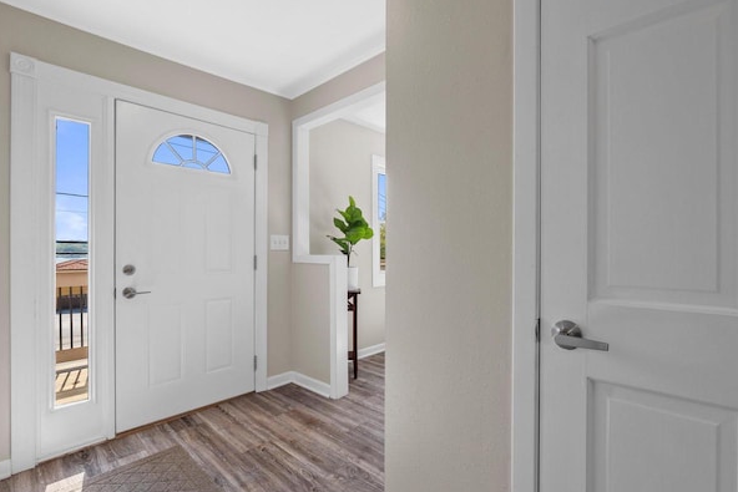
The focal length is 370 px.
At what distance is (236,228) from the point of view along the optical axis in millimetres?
2793

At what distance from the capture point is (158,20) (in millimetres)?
2136

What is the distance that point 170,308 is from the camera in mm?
2474

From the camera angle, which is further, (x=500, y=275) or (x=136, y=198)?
(x=136, y=198)

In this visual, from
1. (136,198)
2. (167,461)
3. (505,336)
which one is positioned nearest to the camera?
(505,336)

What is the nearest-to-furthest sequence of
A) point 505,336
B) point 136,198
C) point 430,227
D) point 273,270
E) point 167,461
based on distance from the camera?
point 505,336 < point 430,227 < point 167,461 < point 136,198 < point 273,270

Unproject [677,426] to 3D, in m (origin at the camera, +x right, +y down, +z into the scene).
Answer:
(0.66, 0.39, 0.78)

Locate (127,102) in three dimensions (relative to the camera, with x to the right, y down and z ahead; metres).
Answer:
(-1.51, -0.89, 2.30)

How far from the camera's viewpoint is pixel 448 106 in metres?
1.16

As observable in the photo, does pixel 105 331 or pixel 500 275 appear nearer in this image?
pixel 500 275

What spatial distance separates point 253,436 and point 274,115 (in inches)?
94.8

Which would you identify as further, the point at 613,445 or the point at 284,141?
the point at 284,141

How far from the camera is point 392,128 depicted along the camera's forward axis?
133 centimetres

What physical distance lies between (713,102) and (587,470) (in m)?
0.86

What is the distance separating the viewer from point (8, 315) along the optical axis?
189 centimetres

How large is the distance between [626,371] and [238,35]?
8.46ft

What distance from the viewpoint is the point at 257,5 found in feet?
6.61

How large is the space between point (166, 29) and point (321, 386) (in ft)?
8.68

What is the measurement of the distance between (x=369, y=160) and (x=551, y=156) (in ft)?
10.3

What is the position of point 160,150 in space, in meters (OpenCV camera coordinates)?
(-1.39, -0.64, 2.44)

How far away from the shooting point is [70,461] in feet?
6.50

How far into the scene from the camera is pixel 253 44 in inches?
94.2

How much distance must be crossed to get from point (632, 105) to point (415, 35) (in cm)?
72
